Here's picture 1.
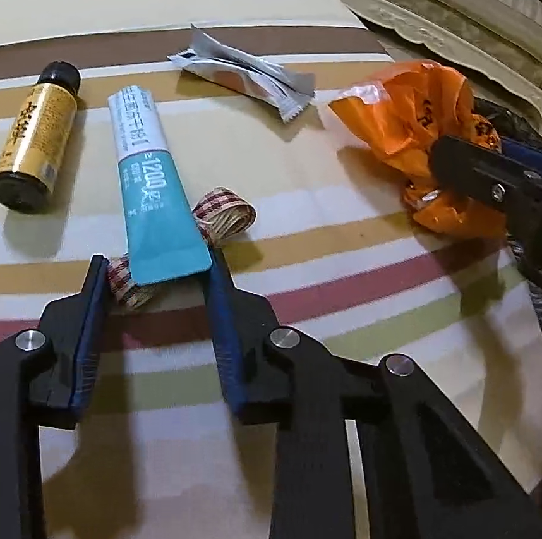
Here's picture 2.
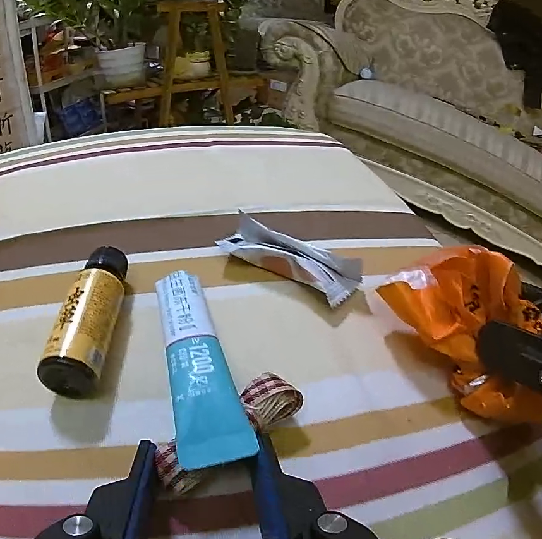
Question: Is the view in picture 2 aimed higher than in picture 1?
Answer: yes

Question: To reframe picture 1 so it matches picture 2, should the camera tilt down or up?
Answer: up

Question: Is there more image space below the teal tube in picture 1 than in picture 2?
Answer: yes

